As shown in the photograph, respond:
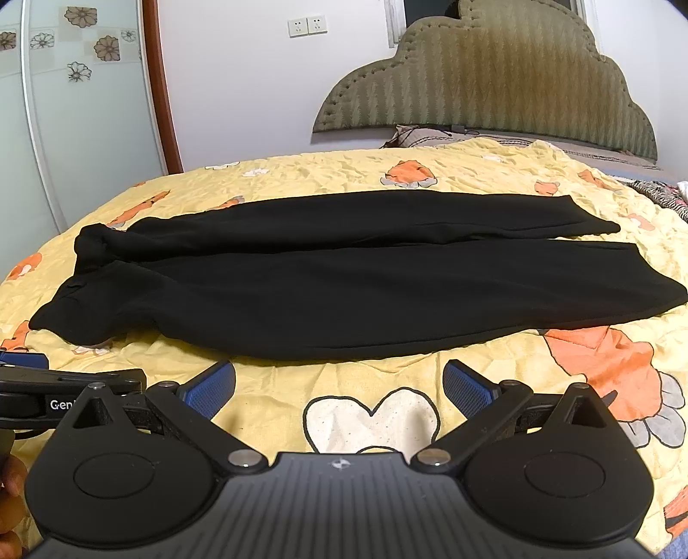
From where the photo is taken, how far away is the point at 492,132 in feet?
4.231

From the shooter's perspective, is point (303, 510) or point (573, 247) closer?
point (303, 510)

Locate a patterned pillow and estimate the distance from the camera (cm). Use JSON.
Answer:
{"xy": [434, 135], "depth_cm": 108.8}

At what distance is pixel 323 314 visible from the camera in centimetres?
22.9

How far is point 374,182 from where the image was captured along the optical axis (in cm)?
53.0

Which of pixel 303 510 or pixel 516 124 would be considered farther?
pixel 516 124

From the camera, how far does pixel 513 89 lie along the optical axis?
1162 mm

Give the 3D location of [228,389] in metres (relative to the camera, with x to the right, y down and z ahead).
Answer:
(-0.045, 0.040, 0.122)

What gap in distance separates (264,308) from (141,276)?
0.174 metres

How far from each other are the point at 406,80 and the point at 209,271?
1.346 meters

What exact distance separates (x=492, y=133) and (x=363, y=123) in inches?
24.33

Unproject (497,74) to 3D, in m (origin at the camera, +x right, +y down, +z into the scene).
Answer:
(0.733, -1.004, 1.128)

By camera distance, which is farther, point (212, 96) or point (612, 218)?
point (212, 96)

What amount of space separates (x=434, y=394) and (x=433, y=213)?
0.241 m

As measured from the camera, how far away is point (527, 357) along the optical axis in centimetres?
20.2

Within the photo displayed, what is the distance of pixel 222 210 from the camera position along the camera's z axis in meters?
0.419

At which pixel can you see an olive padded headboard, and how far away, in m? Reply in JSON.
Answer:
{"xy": [486, 81], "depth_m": 1.159}

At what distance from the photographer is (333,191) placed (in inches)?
20.05

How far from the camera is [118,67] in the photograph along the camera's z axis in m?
0.926
